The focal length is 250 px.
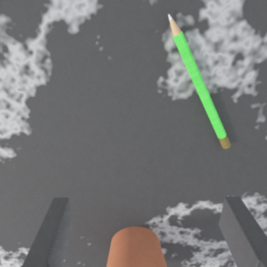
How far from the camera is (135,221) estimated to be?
0.298 metres

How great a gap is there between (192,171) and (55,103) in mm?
157

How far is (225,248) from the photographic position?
0.327 m

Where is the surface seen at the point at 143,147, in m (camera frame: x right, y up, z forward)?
(0.010, -0.014, 0.250)

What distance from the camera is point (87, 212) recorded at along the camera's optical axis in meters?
0.289

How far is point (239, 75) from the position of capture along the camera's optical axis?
0.219 meters

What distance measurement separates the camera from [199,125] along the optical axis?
241mm

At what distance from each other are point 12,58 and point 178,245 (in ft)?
0.945

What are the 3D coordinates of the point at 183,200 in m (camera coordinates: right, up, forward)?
(0.057, -0.078, 0.285)

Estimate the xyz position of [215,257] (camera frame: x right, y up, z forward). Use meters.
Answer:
(0.111, -0.167, 0.334)

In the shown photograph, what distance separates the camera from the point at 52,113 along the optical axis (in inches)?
9.01

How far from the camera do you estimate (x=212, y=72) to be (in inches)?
8.54

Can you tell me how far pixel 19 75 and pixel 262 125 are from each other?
0.762 feet

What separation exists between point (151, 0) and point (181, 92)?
0.080 metres

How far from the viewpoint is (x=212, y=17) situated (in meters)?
0.196

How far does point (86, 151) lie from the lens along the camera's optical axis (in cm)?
24.9
